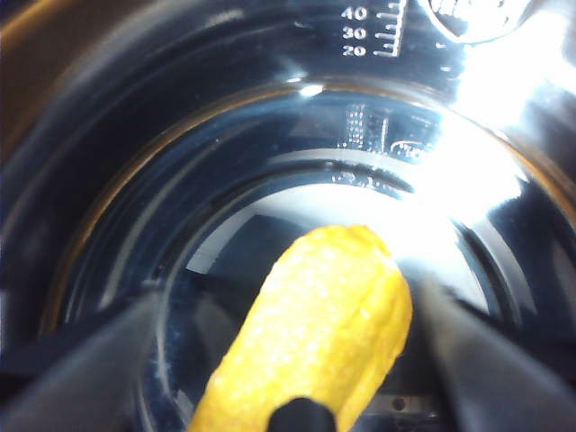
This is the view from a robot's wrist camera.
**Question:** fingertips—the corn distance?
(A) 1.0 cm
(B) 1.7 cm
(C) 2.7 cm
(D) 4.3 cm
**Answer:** D

